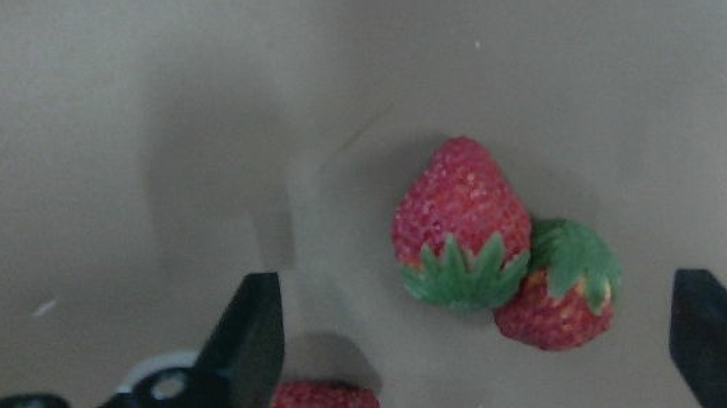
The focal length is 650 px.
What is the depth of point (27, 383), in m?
0.15
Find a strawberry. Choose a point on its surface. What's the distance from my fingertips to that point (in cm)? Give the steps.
Where the fingertips would meet: pixel (475, 288), depth ≈ 15.9 cm
Strawberry: pixel (463, 226), depth ≈ 14.1 cm
Forward = object depth - fingertip depth = 14.1 - 15.9 = -1.8 cm
Right of the fingertips ≈ -0.4 cm
Down from the fingertips ≈ -1.8 cm
Straight-line distance = sqrt(forward^2 + right^2 + down^2) = sqrt((-1.8)^2 + (-0.4)^2 + (-1.8)^2) = 2.6 cm
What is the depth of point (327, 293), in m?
0.17
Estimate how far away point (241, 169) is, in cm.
14.9
